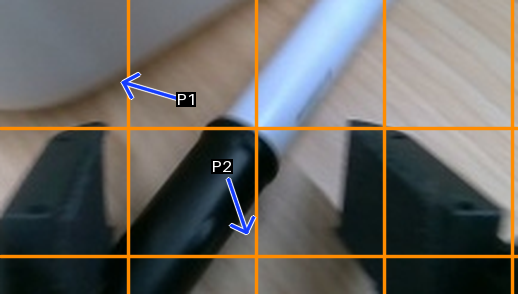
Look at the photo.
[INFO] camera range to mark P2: 4 in
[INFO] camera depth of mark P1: 5 in
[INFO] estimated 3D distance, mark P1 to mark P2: 2 in
